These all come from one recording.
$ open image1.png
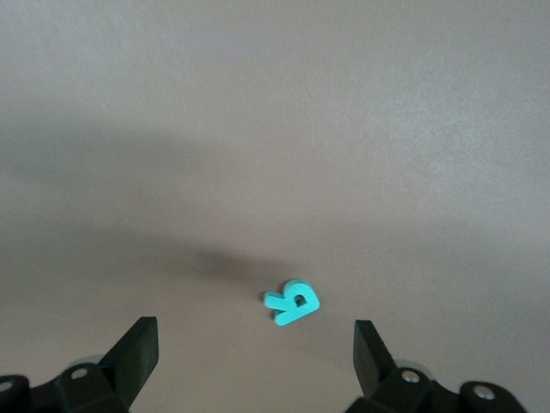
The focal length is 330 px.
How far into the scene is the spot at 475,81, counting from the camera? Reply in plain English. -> From where the picture was taken, the spot at 475,81 is about 213 mm away.
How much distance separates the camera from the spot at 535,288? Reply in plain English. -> The distance between the lens and the spot at 535,288 is 248 mm.
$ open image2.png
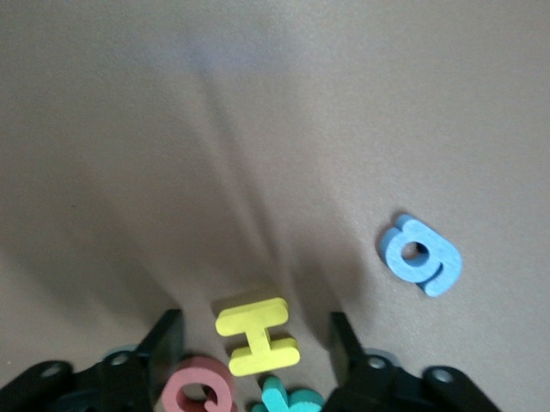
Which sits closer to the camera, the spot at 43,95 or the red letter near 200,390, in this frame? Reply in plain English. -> When the spot at 43,95 and the red letter near 200,390 are compared by distance to the camera, the closer is the spot at 43,95.
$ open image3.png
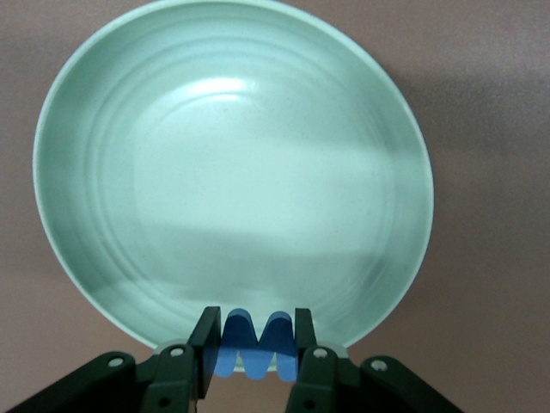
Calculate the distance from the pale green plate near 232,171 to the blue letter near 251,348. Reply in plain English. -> Between the pale green plate near 232,171 and the blue letter near 251,348, the distance is 90 mm.
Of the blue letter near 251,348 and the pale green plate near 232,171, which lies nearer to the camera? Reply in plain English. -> Of the two, the blue letter near 251,348 and the pale green plate near 232,171, the one nearest the camera is the blue letter.
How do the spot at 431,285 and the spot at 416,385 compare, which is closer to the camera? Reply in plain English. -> The spot at 431,285 and the spot at 416,385 differ in depth, and the closer of them is the spot at 416,385.
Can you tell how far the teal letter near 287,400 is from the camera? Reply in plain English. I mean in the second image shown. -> The camera depth at the teal letter near 287,400 is 152 mm.
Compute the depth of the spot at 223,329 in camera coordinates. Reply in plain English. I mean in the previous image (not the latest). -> The photo places the spot at 223,329 at a depth of 143 mm.
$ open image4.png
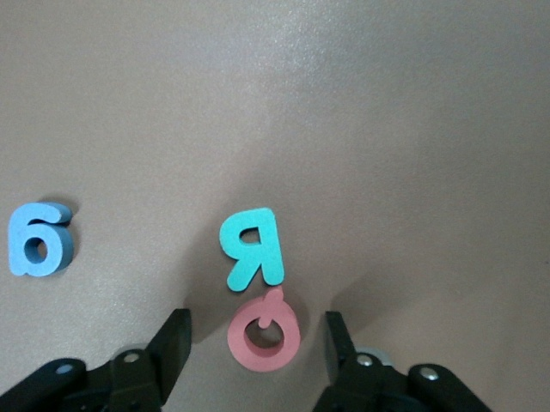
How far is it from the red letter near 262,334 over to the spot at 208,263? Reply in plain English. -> The spot at 208,263 lies at a distance from the red letter near 262,334 of about 42 mm.
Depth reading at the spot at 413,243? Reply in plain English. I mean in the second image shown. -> Seen from the camera, the spot at 413,243 lies at a depth of 140 mm.
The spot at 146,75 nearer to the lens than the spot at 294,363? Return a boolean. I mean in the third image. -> false
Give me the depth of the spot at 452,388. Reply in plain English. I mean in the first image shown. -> From the lens, the spot at 452,388 is about 266 mm away.
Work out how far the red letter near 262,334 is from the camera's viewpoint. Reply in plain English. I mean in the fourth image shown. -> The camera depth at the red letter near 262,334 is 156 mm.
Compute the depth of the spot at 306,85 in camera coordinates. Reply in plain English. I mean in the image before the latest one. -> The photo places the spot at 306,85 at a depth of 158 mm.
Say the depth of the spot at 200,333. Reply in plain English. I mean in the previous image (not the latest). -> From the lens, the spot at 200,333 is about 133 mm away.
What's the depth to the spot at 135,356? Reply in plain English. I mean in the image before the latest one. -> The spot at 135,356 is at a depth of 247 mm.
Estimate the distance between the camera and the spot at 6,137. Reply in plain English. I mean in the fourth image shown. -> In camera coordinates, the spot at 6,137 has a depth of 148 mm.
